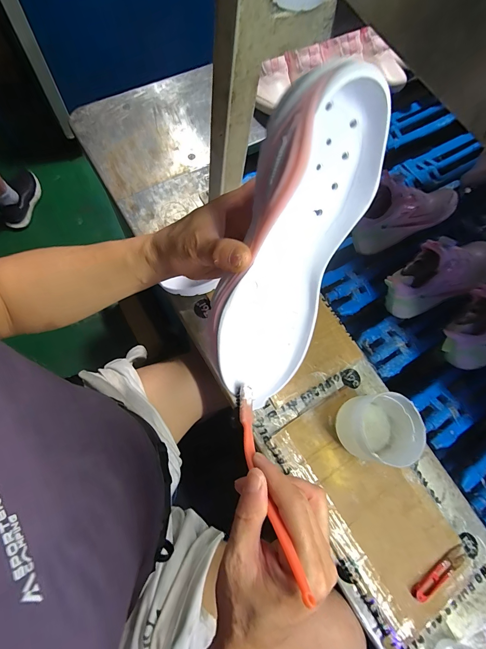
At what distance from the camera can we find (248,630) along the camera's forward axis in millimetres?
196

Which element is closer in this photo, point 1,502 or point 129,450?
point 1,502

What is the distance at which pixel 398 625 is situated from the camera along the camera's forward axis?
405 millimetres

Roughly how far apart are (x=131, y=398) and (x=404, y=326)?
0.53 meters

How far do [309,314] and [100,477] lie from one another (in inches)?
9.44

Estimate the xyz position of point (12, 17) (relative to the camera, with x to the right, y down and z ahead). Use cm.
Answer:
(-75.7, -100.1, 100.2)

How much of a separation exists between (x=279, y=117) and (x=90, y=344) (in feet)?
3.77

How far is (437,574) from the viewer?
1.406 ft

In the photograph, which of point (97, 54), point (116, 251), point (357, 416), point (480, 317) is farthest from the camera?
point (97, 54)

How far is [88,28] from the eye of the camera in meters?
1.21

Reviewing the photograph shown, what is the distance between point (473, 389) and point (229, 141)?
59.2 centimetres

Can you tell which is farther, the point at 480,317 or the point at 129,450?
the point at 480,317

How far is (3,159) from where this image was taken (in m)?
1.51

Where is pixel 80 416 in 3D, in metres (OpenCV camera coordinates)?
(-0.157, 0.089, 0.287)

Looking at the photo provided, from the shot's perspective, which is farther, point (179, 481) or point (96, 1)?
point (96, 1)

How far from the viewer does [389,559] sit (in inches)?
17.00

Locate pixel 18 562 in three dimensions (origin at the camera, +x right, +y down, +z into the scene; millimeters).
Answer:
(-130, 138, 168)

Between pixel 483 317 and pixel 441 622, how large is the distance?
46.7 centimetres

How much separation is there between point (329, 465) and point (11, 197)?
1449 mm

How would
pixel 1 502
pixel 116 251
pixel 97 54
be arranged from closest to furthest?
pixel 1 502, pixel 116 251, pixel 97 54

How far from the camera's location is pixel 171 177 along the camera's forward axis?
1.950 ft

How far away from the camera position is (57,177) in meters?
1.35

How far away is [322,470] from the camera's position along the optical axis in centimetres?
45.8
